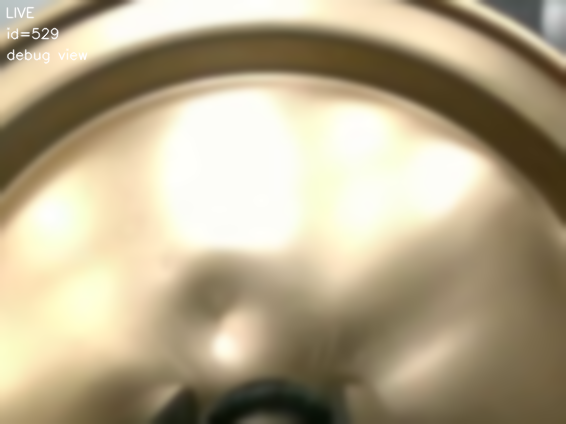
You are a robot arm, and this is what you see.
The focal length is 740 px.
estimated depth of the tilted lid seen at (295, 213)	6 inches
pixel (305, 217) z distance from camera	6 inches
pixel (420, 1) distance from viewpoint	6 inches
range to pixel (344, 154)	6 inches
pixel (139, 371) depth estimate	6 inches
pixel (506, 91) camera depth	5 inches
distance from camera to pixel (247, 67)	6 inches
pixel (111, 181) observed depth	6 inches
